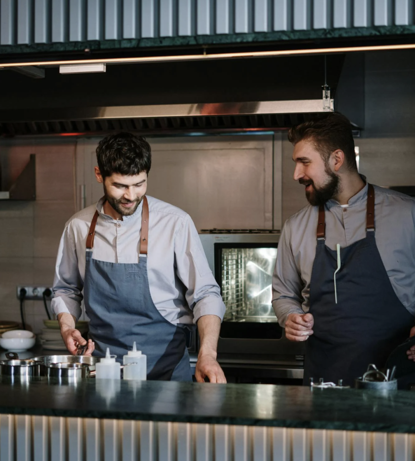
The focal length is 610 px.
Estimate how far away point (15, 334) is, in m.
3.744
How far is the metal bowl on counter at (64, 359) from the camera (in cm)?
192.0
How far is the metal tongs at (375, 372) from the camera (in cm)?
163.7
